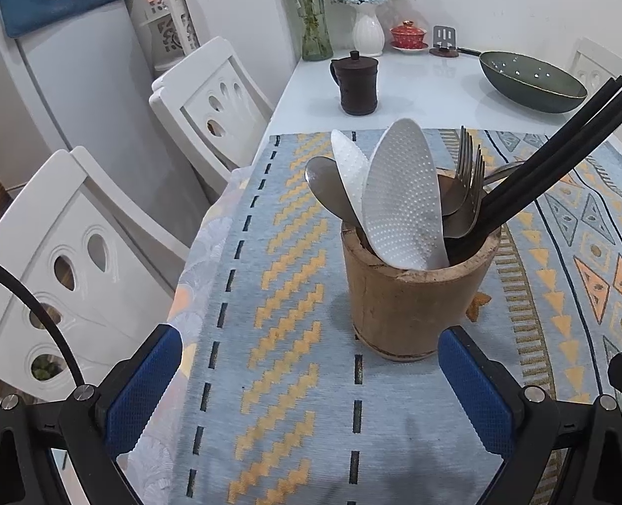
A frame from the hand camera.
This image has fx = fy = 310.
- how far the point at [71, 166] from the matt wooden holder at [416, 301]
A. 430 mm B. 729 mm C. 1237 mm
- A.
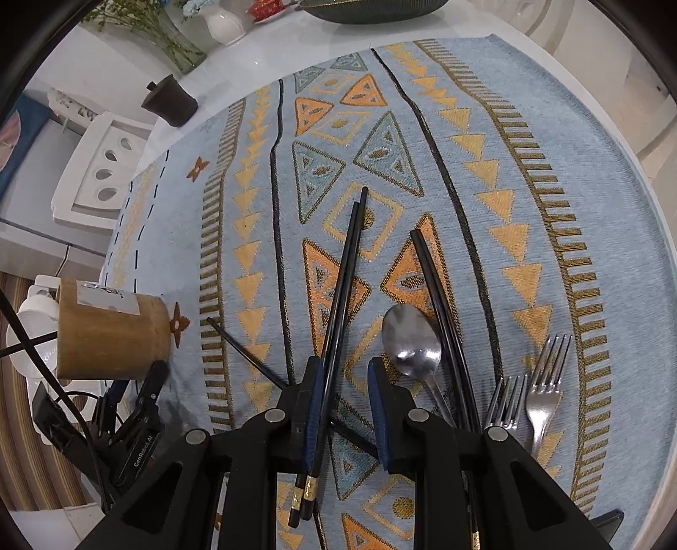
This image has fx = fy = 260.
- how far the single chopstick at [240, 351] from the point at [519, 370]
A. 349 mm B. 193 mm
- B.
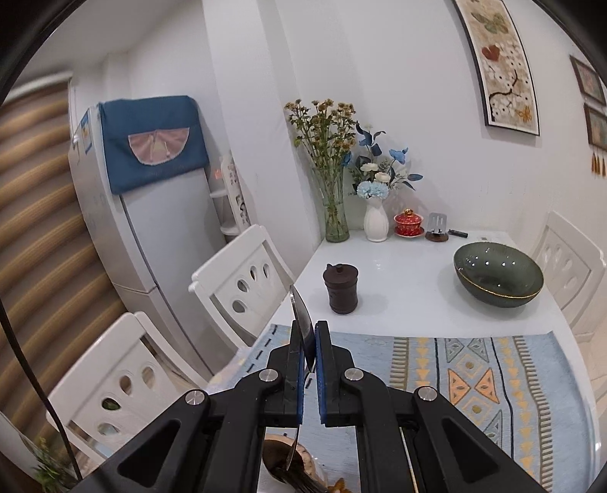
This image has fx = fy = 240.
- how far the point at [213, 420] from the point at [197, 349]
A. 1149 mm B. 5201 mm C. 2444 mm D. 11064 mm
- A.
